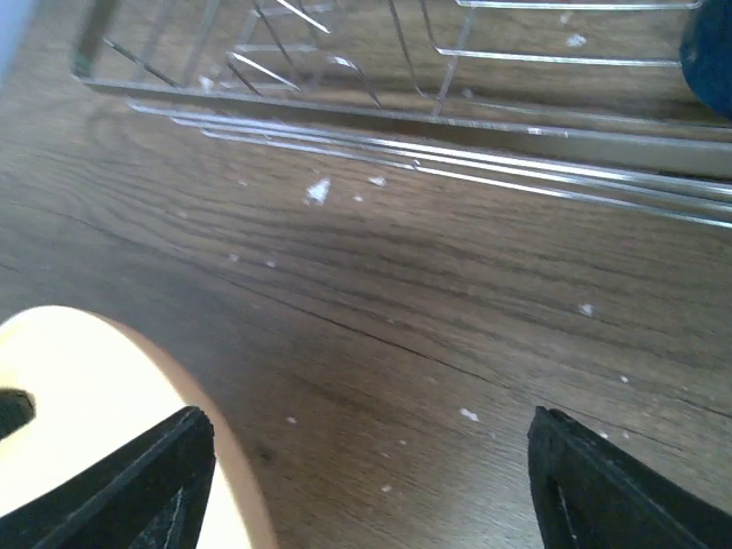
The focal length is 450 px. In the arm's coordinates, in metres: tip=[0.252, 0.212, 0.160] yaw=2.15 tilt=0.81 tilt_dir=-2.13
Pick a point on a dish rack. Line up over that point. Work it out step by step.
Dish rack: at (507, 94)
Going straight down, the gripper lands at: (488, 417)
Error right in the image ~ 0.024 m
Error up in the image ~ 0.180 m
Image right, in the arm's axes = (cos(yaw), sin(yaw)) = (cos(2.15), sin(2.15)) = (-0.547, 0.837)
Image up, in the arm's axes = (-sin(yaw), cos(yaw)) = (-0.837, -0.547)
Move = error right * image right + error up * image up = 0.024 * (-0.547, 0.837) + 0.180 * (-0.837, -0.547) = (-0.164, -0.078) m
Goal = tip + move = (0.252, 0.212) + (-0.164, -0.078) = (0.088, 0.134) m
Length of the move = sqrt((-0.164)**2 + (-0.078)**2) = 0.182 m
Already lined up (within 0.02 m)? 0.182 >= 0.02, so no
